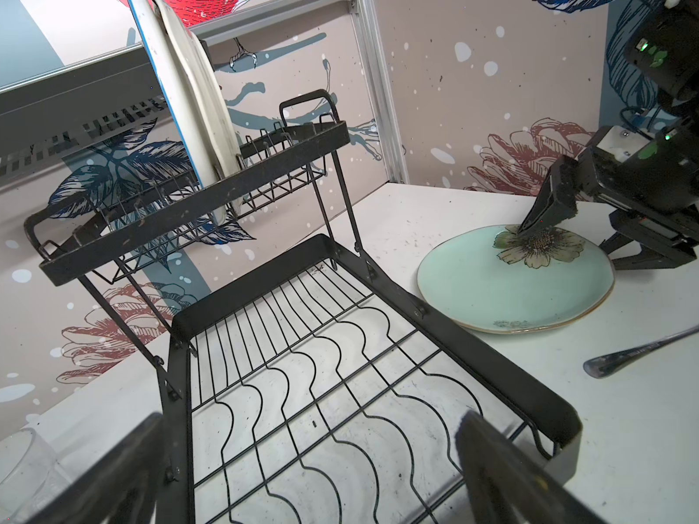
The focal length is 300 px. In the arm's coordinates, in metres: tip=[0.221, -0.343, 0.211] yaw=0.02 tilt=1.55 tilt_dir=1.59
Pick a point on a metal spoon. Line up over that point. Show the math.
Metal spoon: pixel (601, 366)
Spot straight below the gripper: below the image
Offset right in the image ≈ 0.212 m
Offset up in the image ≈ 0.126 m
Image right, in the arm's axes = (cos(yaw), sin(yaw)) = (cos(0.02), sin(0.02)) = (1.000, 0.020)
Image up, in the arm's axes = (-sin(yaw), cos(yaw)) = (-0.020, 1.000)
Move = offset right × image right + offset up × image up = 0.212 × (1.000, 0.020) + 0.126 × (-0.020, 1.000) = (0.209, 0.130) m
Goal = tip + move = (0.221, -0.343) + (0.209, 0.130) = (0.430, -0.213) m
Length of the move = √(0.209² + 0.130²) = 0.246 m
Lined up before the move (within 0.02 m)? 0.246 ≥ 0.02, so no
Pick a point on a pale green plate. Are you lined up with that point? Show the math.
Pale green plate: pixel (502, 284)
Spot straight below the gripper: below the image
Offset right in the image ≈ 0.194 m
Offset up in the image ≈ 0.244 m
Image right, in the arm's axes = (cos(yaw), sin(yaw)) = (cos(0.02), sin(0.02)) = (1.000, 0.020)
Image up, in the arm's axes = (-sin(yaw), cos(yaw)) = (-0.020, 1.000)
Move = offset right × image right + offset up × image up = 0.194 × (1.000, 0.020) + 0.244 × (-0.020, 1.000) = (0.189, 0.248) m
Goal = tip + move = (0.221, -0.343) + (0.189, 0.248) = (0.410, -0.095) m
Length of the move = √(0.189² + 0.248²) = 0.312 m
Lined up (within 0.02 m)? 0.312 ≥ 0.02, so no
